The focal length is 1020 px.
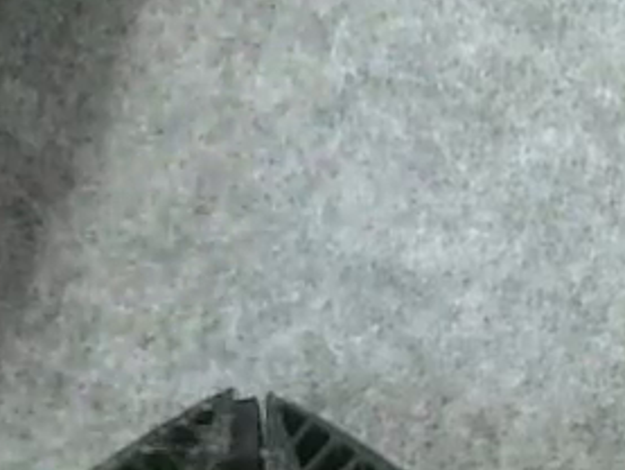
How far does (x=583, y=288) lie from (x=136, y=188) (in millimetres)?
63

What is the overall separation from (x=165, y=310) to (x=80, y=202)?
0.02 m

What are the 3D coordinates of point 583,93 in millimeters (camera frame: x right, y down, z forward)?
(38, -20, 145)

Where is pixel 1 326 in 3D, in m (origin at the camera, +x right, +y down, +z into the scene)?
(-0.041, 0.012, 0.135)

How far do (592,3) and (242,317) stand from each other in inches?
2.61

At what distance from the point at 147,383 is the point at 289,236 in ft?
0.09

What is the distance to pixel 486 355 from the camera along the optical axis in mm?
139

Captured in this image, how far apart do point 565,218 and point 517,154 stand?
1.1 centimetres

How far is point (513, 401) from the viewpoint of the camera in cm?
13.9

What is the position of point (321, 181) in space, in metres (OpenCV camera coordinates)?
(0.001, -0.007, 0.140)

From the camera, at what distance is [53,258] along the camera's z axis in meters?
0.14

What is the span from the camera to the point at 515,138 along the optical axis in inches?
5.64

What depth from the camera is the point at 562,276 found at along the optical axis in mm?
142

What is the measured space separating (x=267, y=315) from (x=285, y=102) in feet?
0.10

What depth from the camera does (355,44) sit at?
0.14 metres

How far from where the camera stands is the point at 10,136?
5.45 inches

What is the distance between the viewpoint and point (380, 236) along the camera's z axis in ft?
0.46

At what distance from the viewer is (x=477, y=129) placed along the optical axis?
0.14 metres
